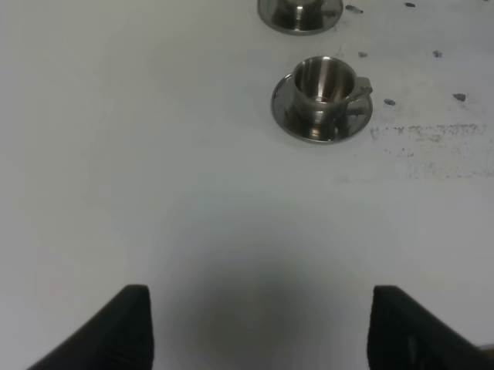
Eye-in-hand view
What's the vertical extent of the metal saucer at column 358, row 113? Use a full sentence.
As it sits, the metal saucer at column 358, row 113 is 1.9 centimetres tall.
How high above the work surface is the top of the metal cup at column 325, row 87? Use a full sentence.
The top of the metal cup at column 325, row 87 is 4.6 centimetres above the work surface.
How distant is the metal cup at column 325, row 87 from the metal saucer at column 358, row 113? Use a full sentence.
Taking depth into account, the metal saucer at column 358, row 113 and the metal cup at column 325, row 87 are 4.0 centimetres apart.
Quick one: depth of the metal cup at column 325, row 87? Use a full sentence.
The distance between the camera and the metal cup at column 325, row 87 comes out to 43.8 centimetres.
